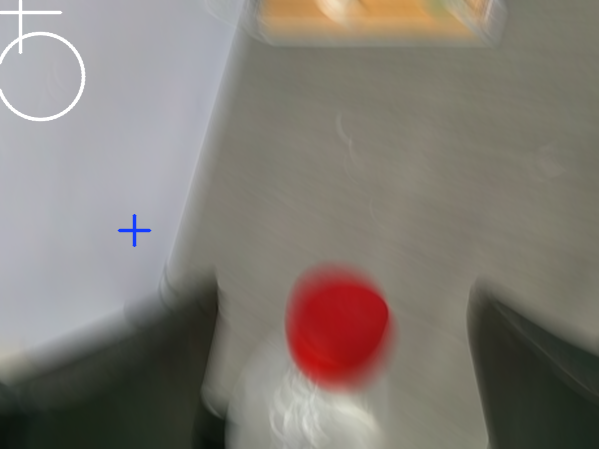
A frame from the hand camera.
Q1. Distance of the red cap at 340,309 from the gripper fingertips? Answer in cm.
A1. 1.0 centimetres

